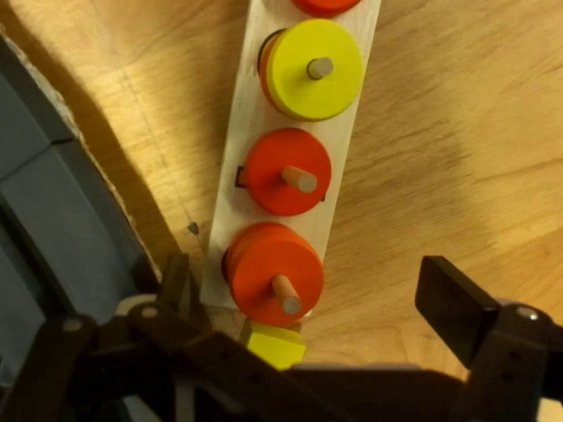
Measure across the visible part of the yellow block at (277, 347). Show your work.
Actual size ≈ 2.9 cm
Opposite edges: (240, 337), (303, 355)
Size in the image = sqrt((303 - 240)^2 + (355 - 337)^2) = 66 px
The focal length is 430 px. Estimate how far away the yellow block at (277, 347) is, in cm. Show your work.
Distance from the camera = focal length * actual size / size in the image = 430 * 2.9 / 66 = 18.9 cm
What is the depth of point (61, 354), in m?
0.096
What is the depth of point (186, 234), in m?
0.204
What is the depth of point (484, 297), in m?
0.128
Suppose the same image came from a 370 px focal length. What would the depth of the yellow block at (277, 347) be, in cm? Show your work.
Distance from the camera = focal length * actual size / size in the image = 370 * 2.9 / 66 = 16.3 cm
